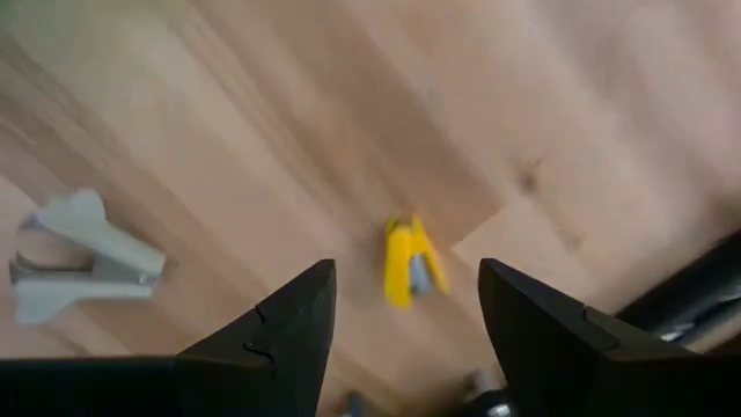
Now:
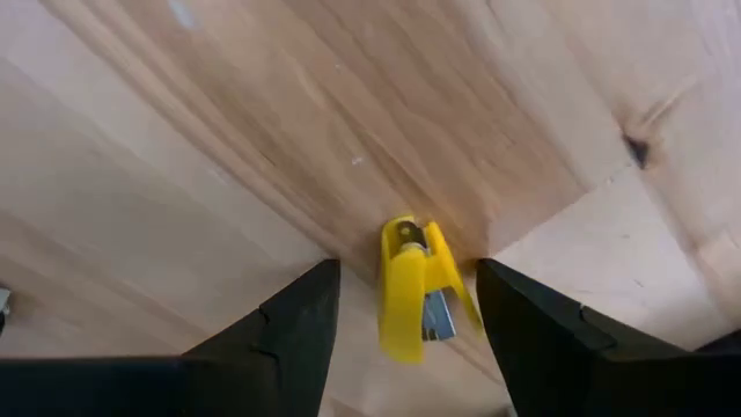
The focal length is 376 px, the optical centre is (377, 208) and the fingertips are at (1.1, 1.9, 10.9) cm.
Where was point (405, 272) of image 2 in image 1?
[397, 244]
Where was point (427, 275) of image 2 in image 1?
[411, 246]
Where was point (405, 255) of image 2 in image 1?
[400, 234]
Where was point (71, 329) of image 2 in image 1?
[191, 286]
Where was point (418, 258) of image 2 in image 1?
[406, 234]
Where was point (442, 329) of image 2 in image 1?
[422, 284]
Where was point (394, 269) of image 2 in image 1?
[391, 242]
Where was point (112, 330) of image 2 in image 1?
[217, 285]
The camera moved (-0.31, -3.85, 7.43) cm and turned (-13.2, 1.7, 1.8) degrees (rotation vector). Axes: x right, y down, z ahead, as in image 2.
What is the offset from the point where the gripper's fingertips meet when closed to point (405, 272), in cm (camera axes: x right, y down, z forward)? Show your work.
In image 1: (397, 244)
Lens distortion: small
Corrected for the turn = (397, 244) rotated by (13.2, -1.7, -1.8) degrees = (386, 156)
Disparity in y = 156 - 272 = -116 px
Pixels from centre = 156 - 208 = -52 px
Depth = (focal length × move down - pixels from centre × move ahead) / disparity = (376 × (-3.85) - (-52) × 7.43) / (-116) = (-1447.6 - (-386.36)) / (-116) = -1061.24 / (-116) = 9.1 cm
Right of the camera = (x - centre x) × depth / focal length = (405 - 377) × 9.1 / 376 = 0.7 cm
Down from the camera = (y - centre y) × depth / focal length = (272 - 208) × 9.1 / 376 = 1.5 cm
Offset = (right, down, depth) - fingertips = (0.7, 1.5, 9.1) - (1.1, 1.9, 10.9) = (-0.4, -0.4, -1.8) cm
Between the fingers? yes
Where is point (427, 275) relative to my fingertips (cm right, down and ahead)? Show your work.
In image 1: (411, 246)
Lens distortion: small
Corrected for the turn = (411, 246) rotated by (13.2, -1.7, -1.8) degrees = (400, 158)
Disparity in y = 158 - 275 = -117 px
Pixels from centre = 158 - 208 = -50 px
Depth = (focal length × move down - pixels from centre × move ahead) / disparity = (376 × (-3.85) - (-50) × 7.43) / (-117) = (-1447.6 - (-371.5)) / (-117) = -1076.1 / (-117) = 9.2 cm
Right of the camera = (x - centre x) × depth / focal length = (427 - 377) × 9.2 / 376 = 1.2 cm
Down from the camera = (y - centre y) × depth / focal length = (275 - 208) × 9.2 / 376 = 1.6 cm
Offset = (right, down, depth) - fingertips = (1.2, 1.6, 9.2) - (1.1, 1.9, 10.9) = (0.1, -0.3, -1.7) cm
Between the fingers? yes
